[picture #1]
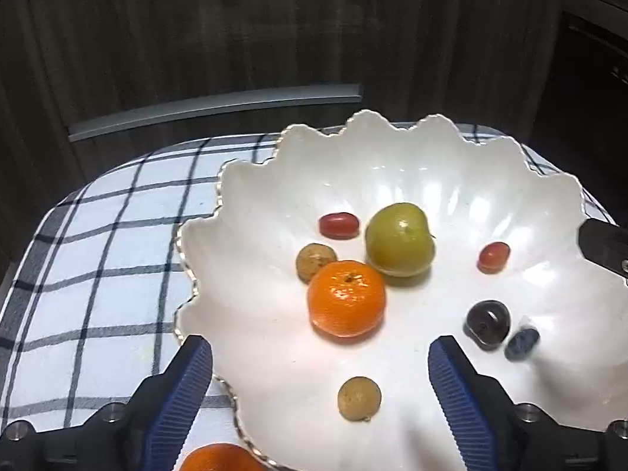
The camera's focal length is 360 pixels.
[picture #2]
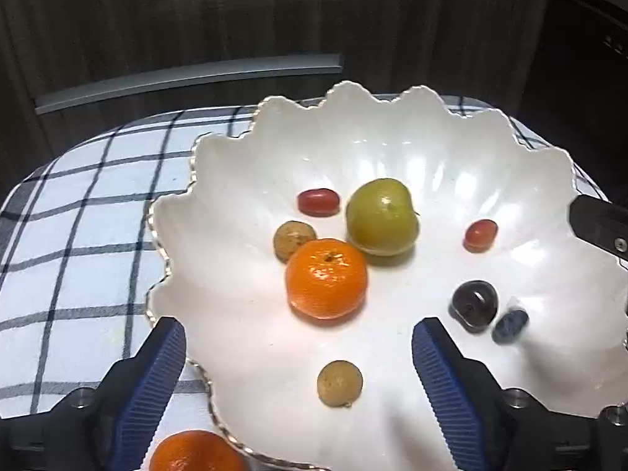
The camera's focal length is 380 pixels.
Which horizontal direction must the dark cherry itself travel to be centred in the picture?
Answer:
Left.
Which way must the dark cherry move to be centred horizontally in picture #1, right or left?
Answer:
Left.
